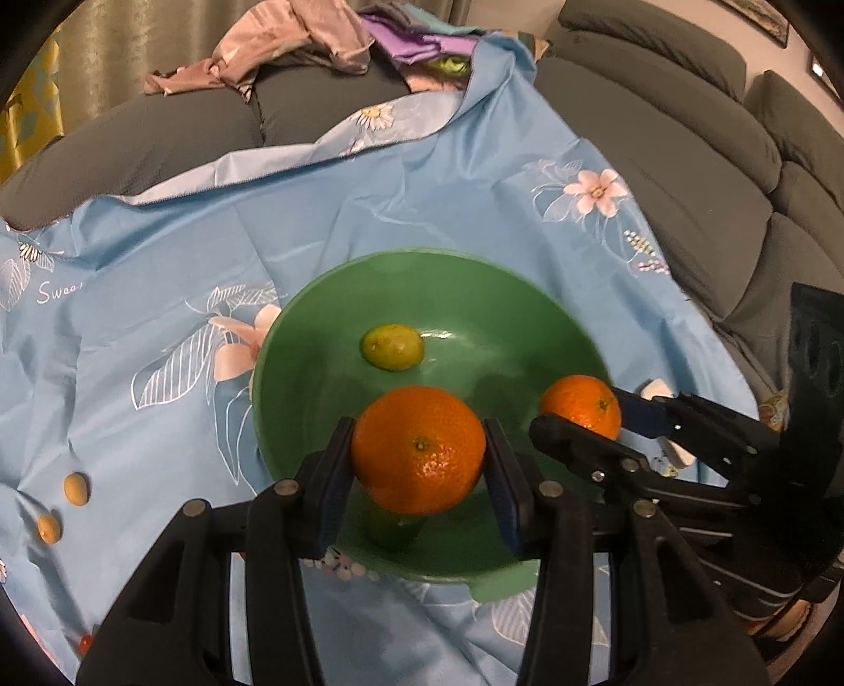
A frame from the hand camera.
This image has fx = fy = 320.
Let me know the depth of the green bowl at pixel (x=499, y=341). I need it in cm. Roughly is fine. roughly 26 centimeters
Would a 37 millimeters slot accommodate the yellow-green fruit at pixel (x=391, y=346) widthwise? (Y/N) N
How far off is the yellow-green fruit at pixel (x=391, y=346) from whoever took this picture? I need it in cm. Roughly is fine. roughly 23 centimeters
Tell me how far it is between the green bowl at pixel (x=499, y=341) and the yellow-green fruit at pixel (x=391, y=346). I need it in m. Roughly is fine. roughly 0.09 meters
